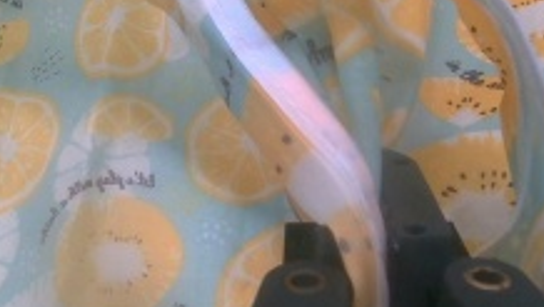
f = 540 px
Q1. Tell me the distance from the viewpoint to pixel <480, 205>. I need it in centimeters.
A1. 14.8 cm

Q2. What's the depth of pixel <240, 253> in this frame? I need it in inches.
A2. 7.0 in

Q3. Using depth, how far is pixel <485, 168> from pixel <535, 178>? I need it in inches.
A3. 1.2 in

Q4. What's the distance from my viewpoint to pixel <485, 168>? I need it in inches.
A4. 6.1 in

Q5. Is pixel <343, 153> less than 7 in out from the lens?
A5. Yes

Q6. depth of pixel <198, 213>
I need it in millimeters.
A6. 187 mm

